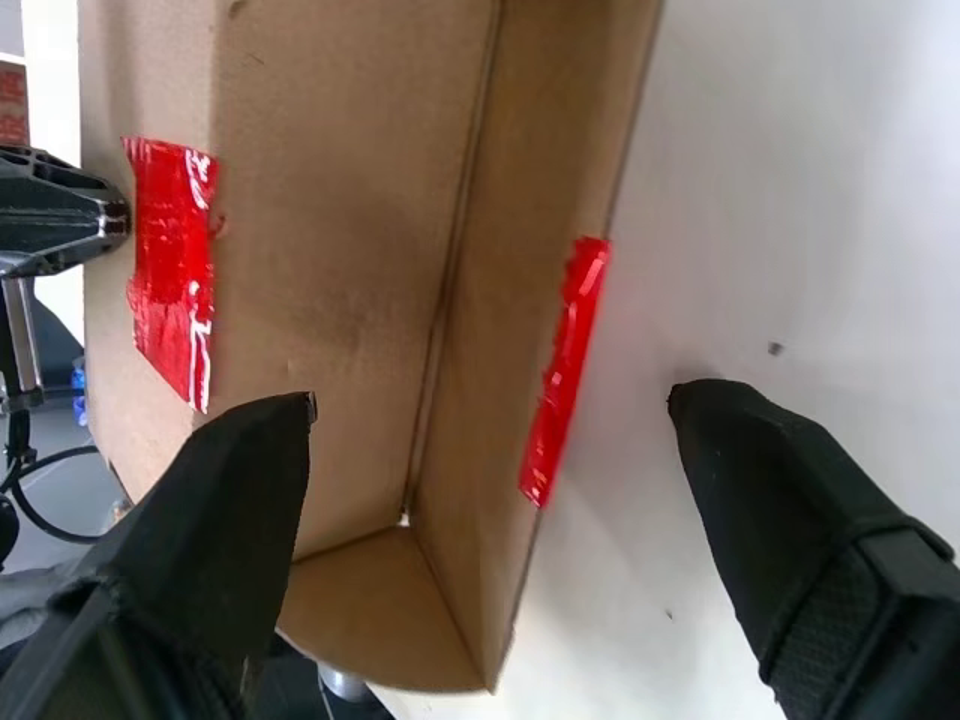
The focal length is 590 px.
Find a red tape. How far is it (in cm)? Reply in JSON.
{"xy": [171, 285], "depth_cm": 10.9}
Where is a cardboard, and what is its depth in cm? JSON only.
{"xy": [417, 150], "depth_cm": 11.9}
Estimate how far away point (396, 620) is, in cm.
12.9
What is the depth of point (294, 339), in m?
0.12
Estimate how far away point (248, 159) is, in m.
0.10
